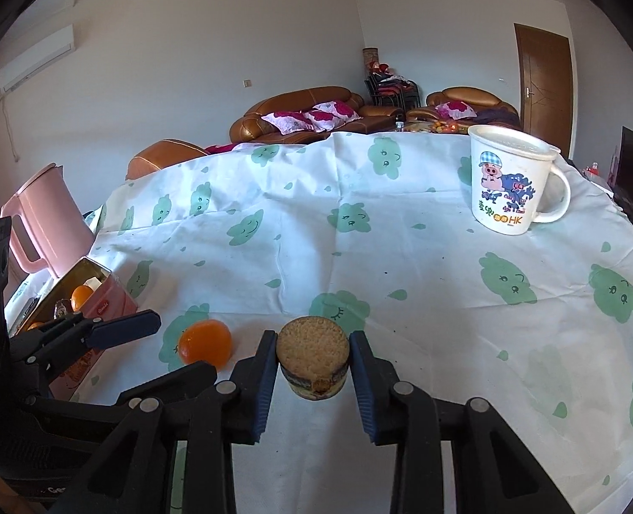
Which is farther out, the surface at 363,115 or the surface at 141,105? Tell me briefly. Looks like the surface at 363,115.
From the camera, how far is the surface at 461,258, in m? Tell me briefly. Roughly 0.20 meters.
Please compute the straight-line distance between the surface at 250,113 and the surface at 141,105. I need it in m. Tell me briefly. Around 1.17 meters, point to point.
If I'm looking through this camera, how far away is the surface at 276,266, in m? Tell me briefly. About 0.23 meters from the camera.
Which object, the surface at 251,427 or the surface at 250,113, has more distance to the camera? Tell me briefly. The surface at 250,113 sits farther back.
Measure the straight-line distance from the surface at 283,70 to the surface at 251,427. I need it in m. Tell me briefly. Roughly 3.49 meters.
